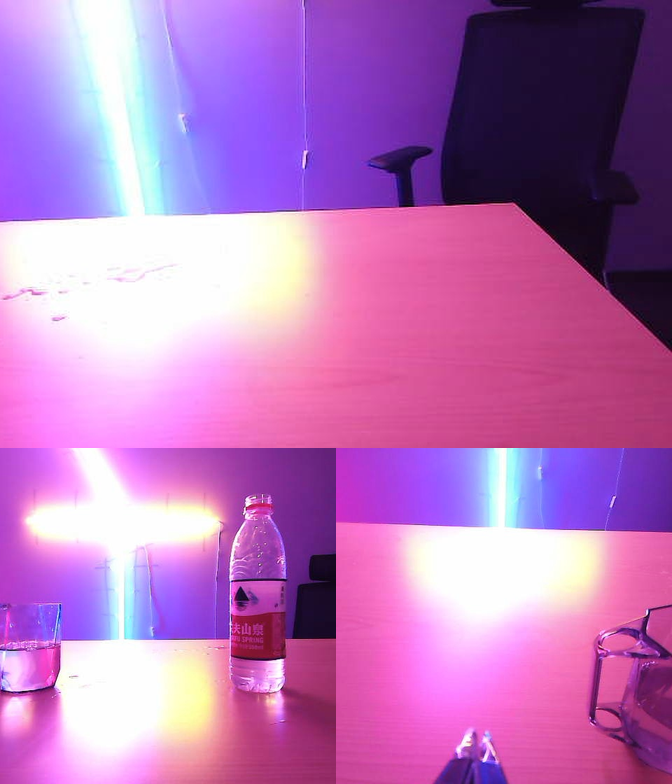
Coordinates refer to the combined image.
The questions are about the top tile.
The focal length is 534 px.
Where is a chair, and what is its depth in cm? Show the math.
Location: (543, 118)
Endpoints: (444, 134), (614, 140)
Apparent span = sqrt((614 - 444)^2 + (140 - 134)^2) = 170 px
Real span ≈ 45.2 cm
Distance from the camera = focal length * real span / apparent span = 534 * 45.2 / 170 = 142.0 cm
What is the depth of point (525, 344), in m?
0.415
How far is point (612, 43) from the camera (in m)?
1.282
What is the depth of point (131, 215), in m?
1.947
